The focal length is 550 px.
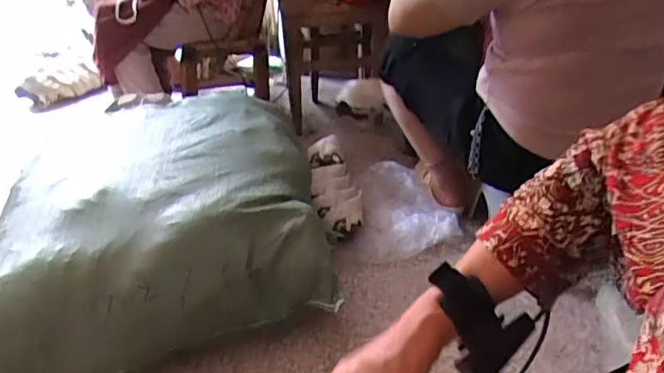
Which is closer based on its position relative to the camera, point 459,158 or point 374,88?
point 459,158

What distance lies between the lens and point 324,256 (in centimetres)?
124.3

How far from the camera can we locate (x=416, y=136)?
1395 mm

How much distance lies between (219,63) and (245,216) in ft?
4.905

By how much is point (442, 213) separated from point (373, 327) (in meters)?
0.385

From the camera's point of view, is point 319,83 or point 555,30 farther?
point 319,83

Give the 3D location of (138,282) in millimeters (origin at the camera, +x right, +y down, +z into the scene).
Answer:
(-344, 171, 969)

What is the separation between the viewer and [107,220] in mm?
1049

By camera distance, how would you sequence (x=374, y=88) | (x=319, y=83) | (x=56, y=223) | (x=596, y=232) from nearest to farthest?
(x=596, y=232) → (x=56, y=223) → (x=374, y=88) → (x=319, y=83)

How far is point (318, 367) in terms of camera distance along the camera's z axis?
1088 millimetres

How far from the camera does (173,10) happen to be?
2168mm

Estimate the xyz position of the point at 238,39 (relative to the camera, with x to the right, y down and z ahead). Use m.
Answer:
(-0.381, -0.597, 2.221)

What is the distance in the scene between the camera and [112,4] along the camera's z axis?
2034mm

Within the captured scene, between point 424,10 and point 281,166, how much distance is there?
18.61 inches

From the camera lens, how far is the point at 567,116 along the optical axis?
1.096 metres

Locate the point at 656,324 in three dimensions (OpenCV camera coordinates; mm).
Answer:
(172, 73, 288)

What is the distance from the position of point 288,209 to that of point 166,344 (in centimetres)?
35.7

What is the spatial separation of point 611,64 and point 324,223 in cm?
69.9

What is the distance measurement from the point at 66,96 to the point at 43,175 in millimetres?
1423

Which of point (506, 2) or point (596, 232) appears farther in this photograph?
point (506, 2)

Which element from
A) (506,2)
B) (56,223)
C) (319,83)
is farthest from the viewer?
(319,83)

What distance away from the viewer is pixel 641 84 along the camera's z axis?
3.382 feet

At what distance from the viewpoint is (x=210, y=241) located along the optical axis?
1021 millimetres
